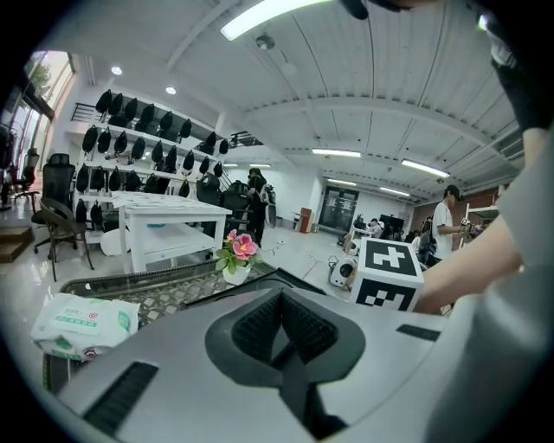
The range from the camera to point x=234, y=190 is 159 cm.
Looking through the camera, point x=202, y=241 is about 77 cm away.
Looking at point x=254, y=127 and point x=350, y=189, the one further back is point x=350, y=189.
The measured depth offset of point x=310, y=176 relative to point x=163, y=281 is 448 cm.
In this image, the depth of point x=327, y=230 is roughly 549 cm.
